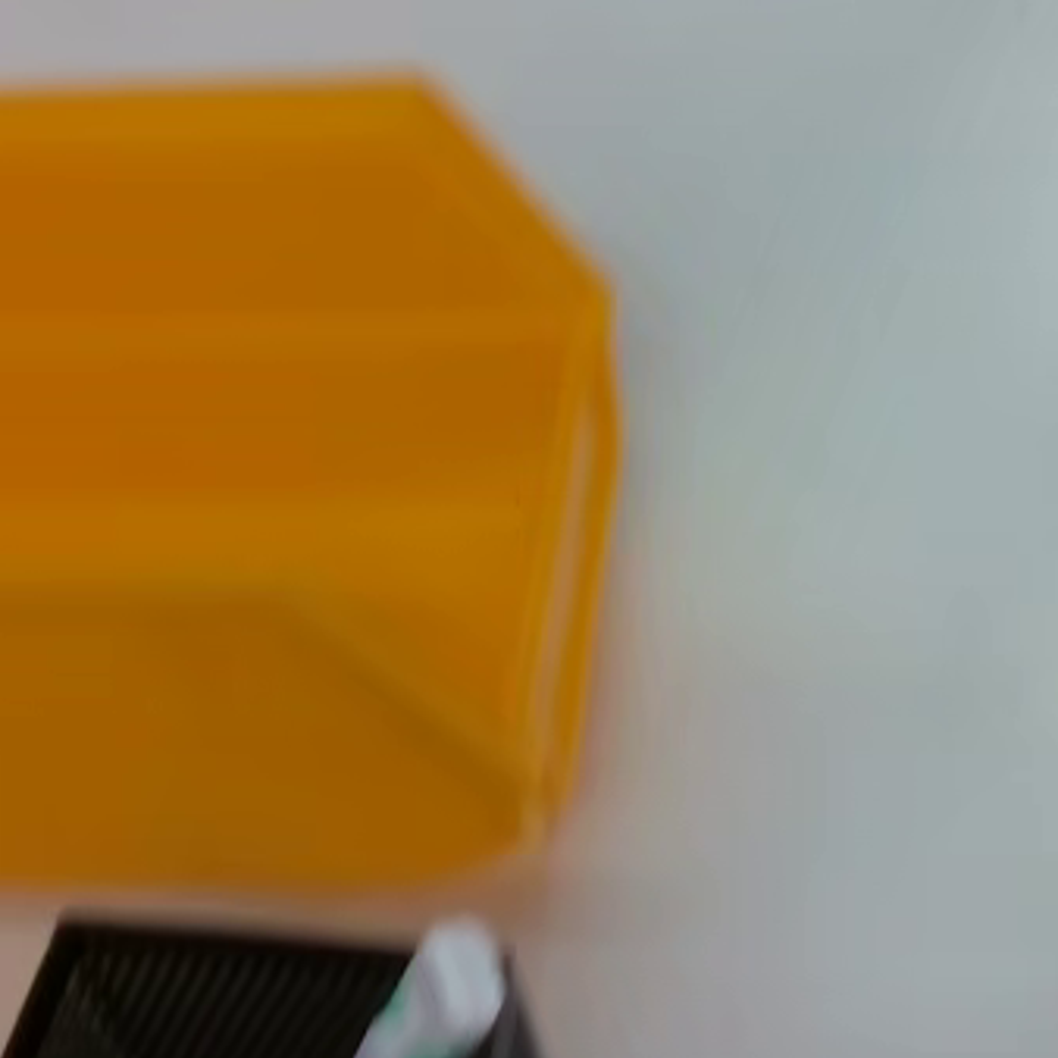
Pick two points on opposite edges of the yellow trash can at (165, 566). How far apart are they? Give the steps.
True size ≈ 17.2 cm
Opposite edges: (165, 92), (165, 884)
Size in the image = 884 − 92 = 792 px
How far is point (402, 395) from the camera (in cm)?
46.0
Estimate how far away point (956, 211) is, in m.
0.56
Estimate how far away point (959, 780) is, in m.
0.43
